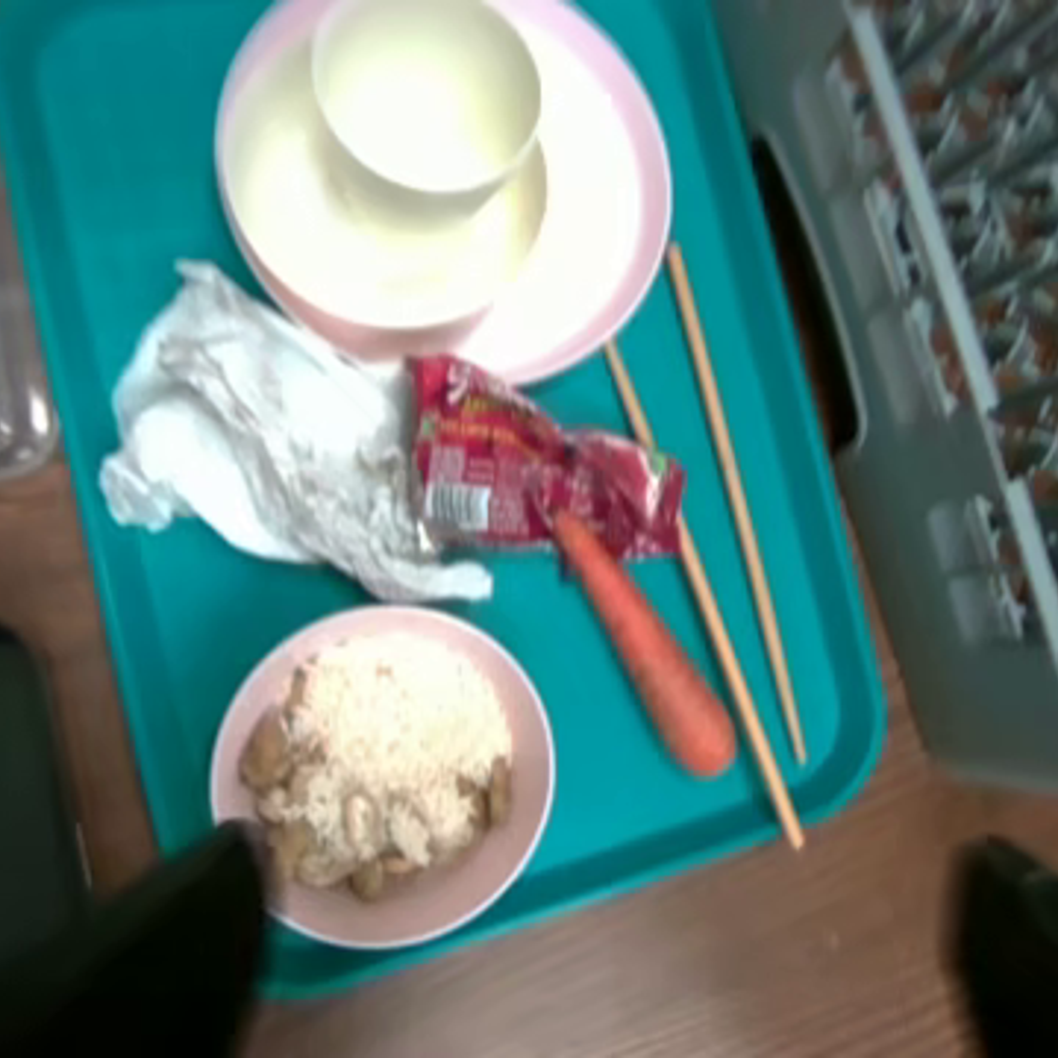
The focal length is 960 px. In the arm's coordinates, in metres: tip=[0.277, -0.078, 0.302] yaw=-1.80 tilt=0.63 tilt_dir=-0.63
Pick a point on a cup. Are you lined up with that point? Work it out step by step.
Cup: at (424, 72)
Where the gripper would land if lowered straight down: (405, 704)
Error right in the image ≈ -0.007 m
Error up in the image ≈ 0.213 m
Image right, in the arm's axes = (cos(yaw), sin(yaw)) = (cos(-1.80), sin(-1.80)) = (-0.227, -0.974)
Image up, in the arm's axes = (-sin(yaw), cos(yaw)) = (0.974, -0.227)
Move = error right × image right + error up × image up = -0.007 × (-0.227, -0.974) + 0.213 × (0.974, -0.227) = (0.209, -0.042) m
New position = tip + move = (0.277, -0.078) + (0.209, -0.042) = (0.486, -0.120) m
Distance to move = √(0.209² + (-0.042)²) = 0.213 m
Lined up (within 0.02 m)? 0.213 ≥ 0.02, so no
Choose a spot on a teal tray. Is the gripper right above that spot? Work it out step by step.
Teal tray: at (104, 69)
Where the gripper would land if lowered straight down: (405, 704)
Error right in the image ≈ -0.125 m
Error up in the image ≈ 0.248 m
Image right, in the arm's axes = (cos(yaw), sin(yaw)) = (cos(-1.80), sin(-1.80)) = (-0.227, -0.974)
Image up, in the arm's axes = (-sin(yaw), cos(yaw)) = (0.974, -0.227)
Move = error right × image right + error up × image up = -0.125 × (-0.227, -0.974) + 0.248 × (0.974, -0.227) = (0.270, 0.065) m
New position = tip + move = (0.277, -0.078) + (0.270, 0.065) = (0.547, -0.013) m
Distance to move = √(0.270² + 0.065²) = 0.278 m
Lined up (within 0.02 m)? 0.278 ≥ 0.02, so no
